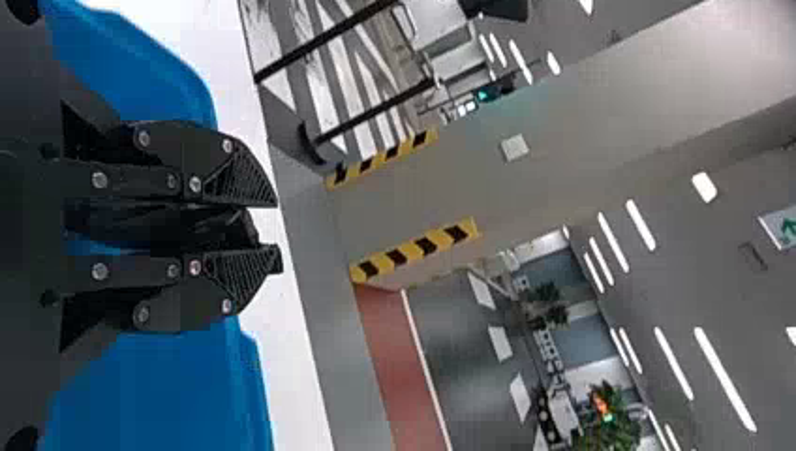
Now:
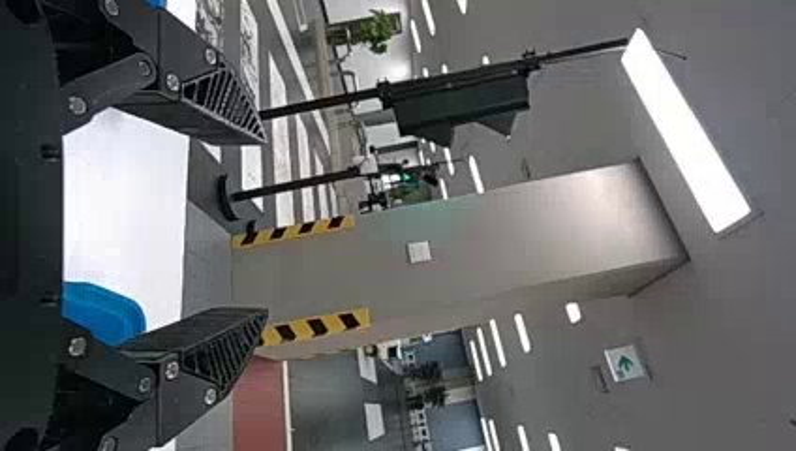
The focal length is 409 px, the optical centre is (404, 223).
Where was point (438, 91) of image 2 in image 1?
out of view
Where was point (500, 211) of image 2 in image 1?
[599, 79]
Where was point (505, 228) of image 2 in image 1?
[610, 96]
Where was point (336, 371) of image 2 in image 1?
[454, 300]
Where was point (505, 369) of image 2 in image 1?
[630, 274]
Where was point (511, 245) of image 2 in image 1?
[620, 113]
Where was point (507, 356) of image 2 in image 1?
[630, 260]
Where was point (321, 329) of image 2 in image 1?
[430, 247]
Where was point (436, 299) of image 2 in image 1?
[544, 192]
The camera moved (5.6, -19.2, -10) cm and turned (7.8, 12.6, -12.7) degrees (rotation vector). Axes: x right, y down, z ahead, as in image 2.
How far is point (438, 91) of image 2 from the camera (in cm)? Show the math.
In image 1: out of view, so can't triangulate
Depth ≈ 212.6 cm
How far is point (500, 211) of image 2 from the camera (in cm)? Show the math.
In image 1: (599, 79)
Lens distortion: small
Without the rotation = (599, 79) rotated by (-7.8, -12.6, 12.7) degrees = (512, 179)
Shift in y = 179 - 211 = -32 px
Pixels from centre = 179 - 223 = -44 px
Depth = (focal length · move down - pixels from centre · move ahead) / shift = (409 · (-19.2) - (-44) · (-10)) / (-32) = (-7852.8 - 440) / (-32) = -8292.8 / (-32) = 259.1 cm
